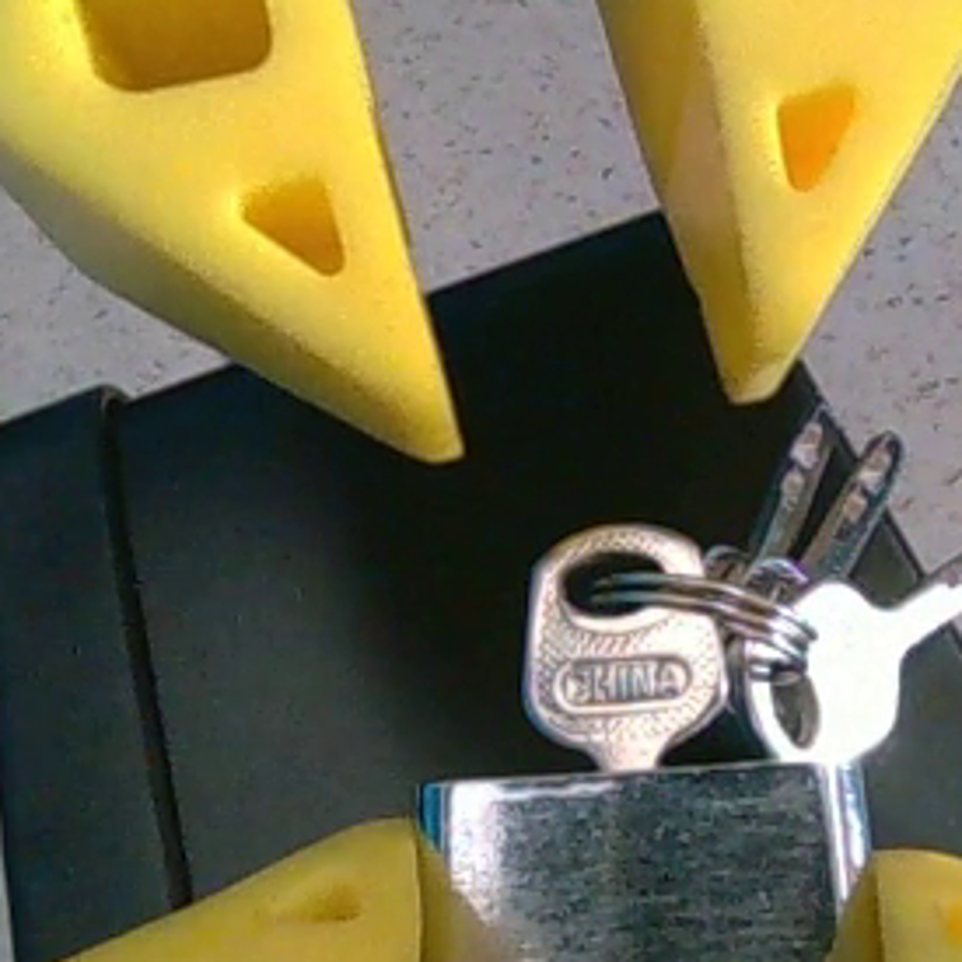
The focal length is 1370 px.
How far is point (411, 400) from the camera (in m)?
0.080
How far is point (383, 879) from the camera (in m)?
0.083
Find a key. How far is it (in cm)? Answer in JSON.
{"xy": [620, 687], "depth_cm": 9.4}
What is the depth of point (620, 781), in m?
0.087
